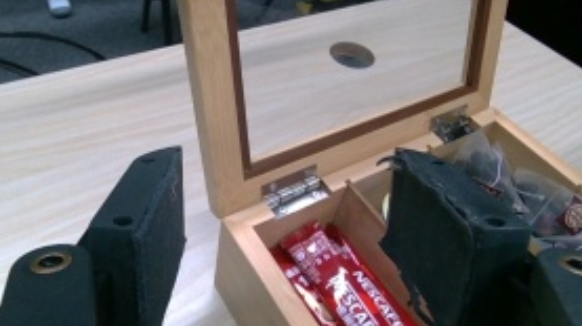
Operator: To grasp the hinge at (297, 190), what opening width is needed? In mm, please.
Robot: 19 millimetres
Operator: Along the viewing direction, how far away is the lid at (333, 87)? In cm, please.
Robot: 26.2 centimetres
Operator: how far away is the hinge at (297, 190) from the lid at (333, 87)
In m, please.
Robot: 0.063 metres
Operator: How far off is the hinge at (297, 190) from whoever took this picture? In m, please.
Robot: 0.262 metres
